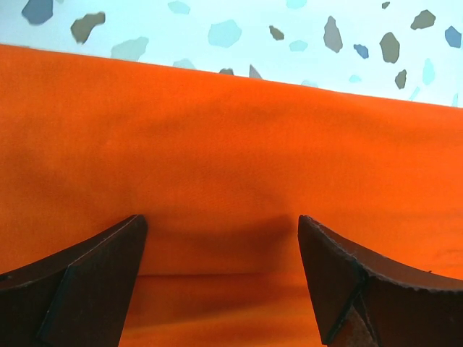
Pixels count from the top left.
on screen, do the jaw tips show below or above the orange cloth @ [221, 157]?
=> below
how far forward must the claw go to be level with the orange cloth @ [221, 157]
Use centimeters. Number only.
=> 3.1
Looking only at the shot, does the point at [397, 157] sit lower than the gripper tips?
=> no
